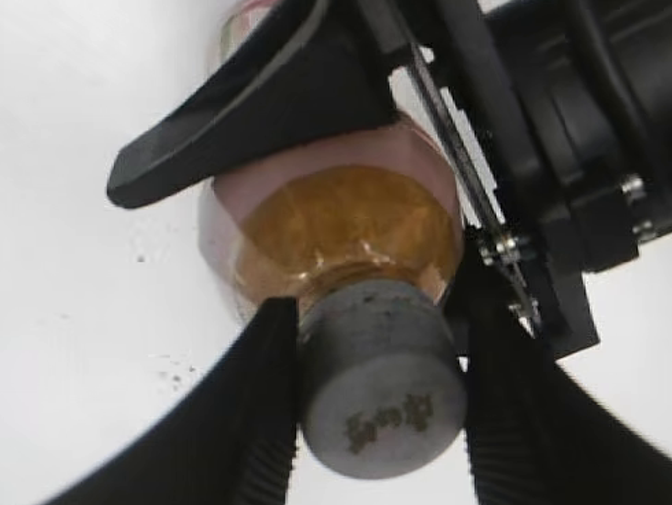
How far are the fingers' ends from the grey cap @ (381, 376)? (Unit: mm) Roughly is fine.
=> 17 mm
